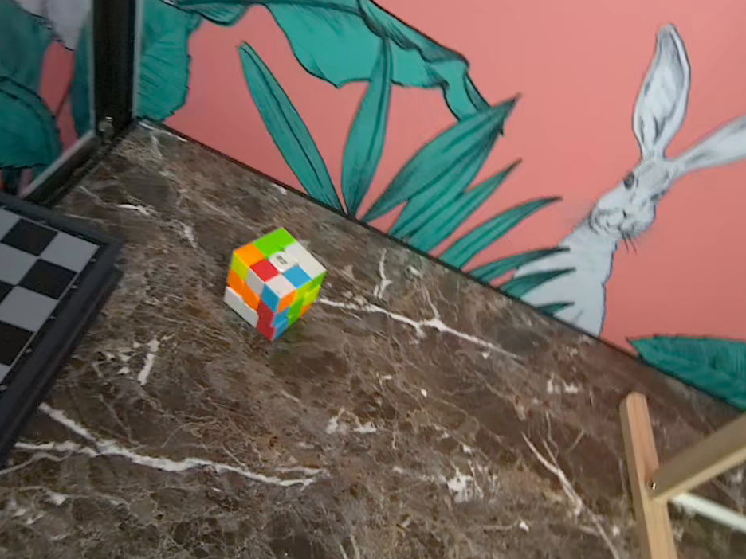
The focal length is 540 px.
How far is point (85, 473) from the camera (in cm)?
34.5
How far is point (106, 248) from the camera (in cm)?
40.2
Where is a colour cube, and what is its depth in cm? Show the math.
Position in the image: (276, 277)
Edges: (238, 313), (304, 247)
Size in pixels = √((304 − 238)² + (313 − 247)²) = 93 px
Real size ≈ 7.6 cm
Distance from the camera = focal length × real size / size in pixels = 540 × 7.6 / 93 = 44.1 cm
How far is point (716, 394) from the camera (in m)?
0.72
